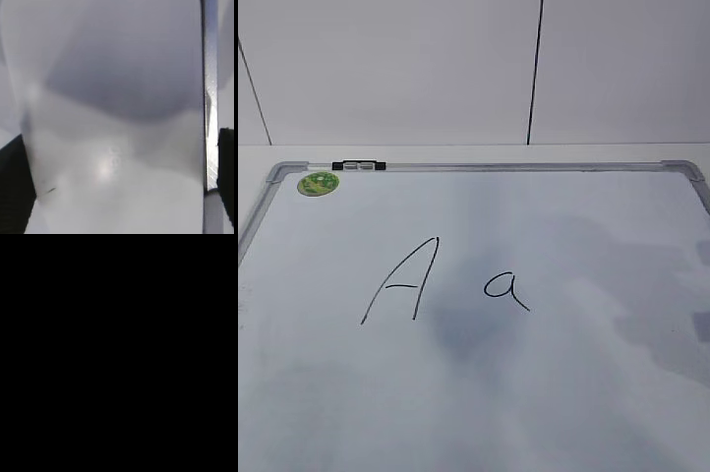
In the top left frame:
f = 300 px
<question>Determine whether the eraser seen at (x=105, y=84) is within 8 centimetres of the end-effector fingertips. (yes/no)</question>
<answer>Yes.</answer>
